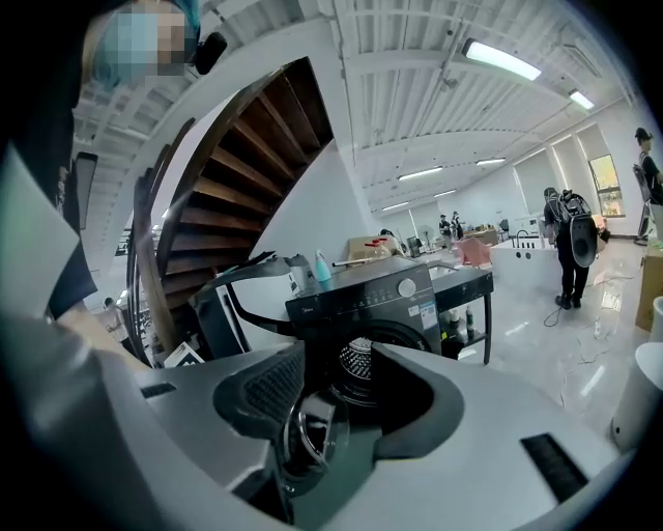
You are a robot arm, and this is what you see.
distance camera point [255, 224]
Maybe 1.97 m.

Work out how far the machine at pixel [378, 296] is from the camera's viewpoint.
0.56 m from the camera.

